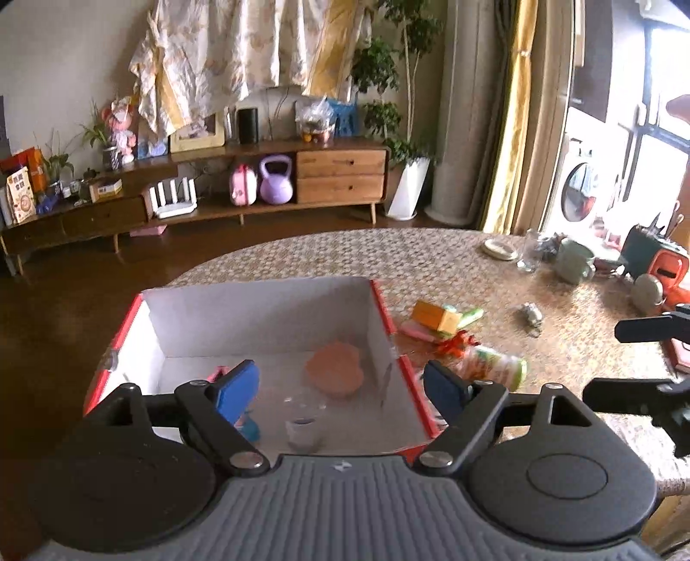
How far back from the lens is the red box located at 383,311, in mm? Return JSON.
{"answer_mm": 321}

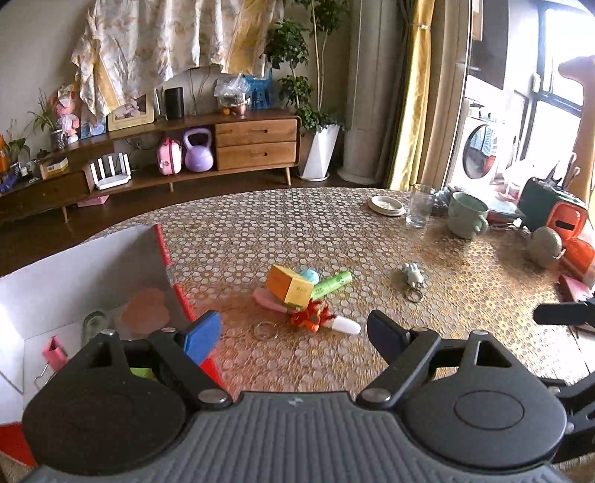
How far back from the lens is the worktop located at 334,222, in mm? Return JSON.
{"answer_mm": 540}

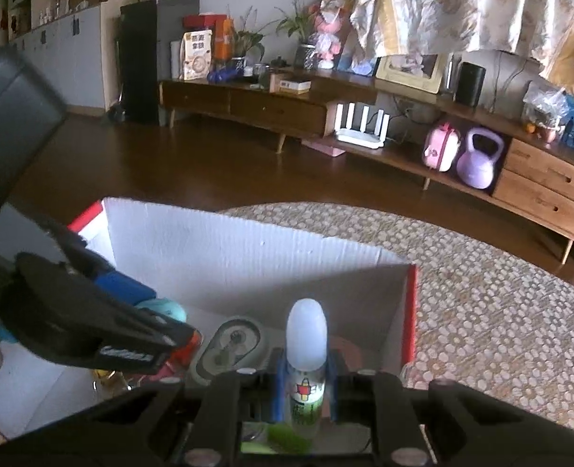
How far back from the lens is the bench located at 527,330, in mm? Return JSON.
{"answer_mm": 329}

